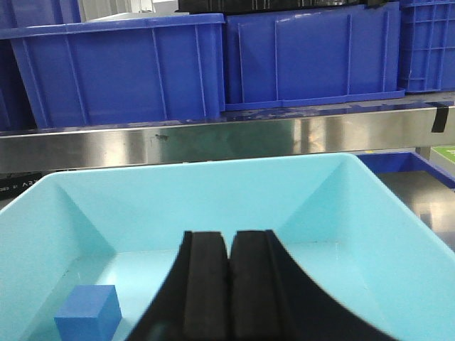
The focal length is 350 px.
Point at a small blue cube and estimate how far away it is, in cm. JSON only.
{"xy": [88, 312], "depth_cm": 25.8}
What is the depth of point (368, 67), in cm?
65.4
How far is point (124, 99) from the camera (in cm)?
58.1
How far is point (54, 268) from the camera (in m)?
0.35
